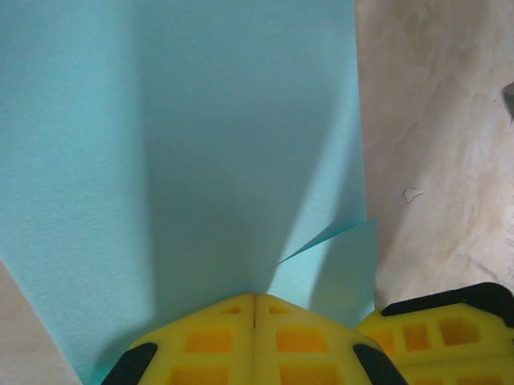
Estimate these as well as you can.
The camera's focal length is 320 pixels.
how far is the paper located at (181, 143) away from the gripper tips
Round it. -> About 5 centimetres straight-line.
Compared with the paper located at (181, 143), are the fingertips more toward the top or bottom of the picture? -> The fingertips are closer to the bottom edge than the paper located at (181, 143).
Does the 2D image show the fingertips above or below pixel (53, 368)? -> The fingertips appear above pixel (53, 368) in the 2D image.
